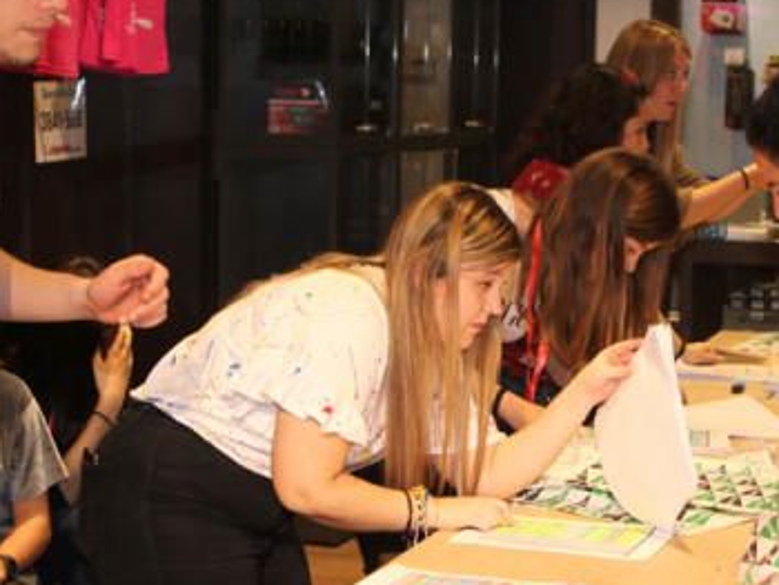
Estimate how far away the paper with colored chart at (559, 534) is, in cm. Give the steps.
Endpoints: (455, 533), (658, 552)
Actual size ~ 32.9 cm
Apparent size = sqrt((658 - 455)**2 + (552 - 533)**2) = 204 px
Focal length ~ 1880 px
Distance from the camera = focal length * actual size / apparent size = 1880 * 32.9 / 204 = 303.2 cm
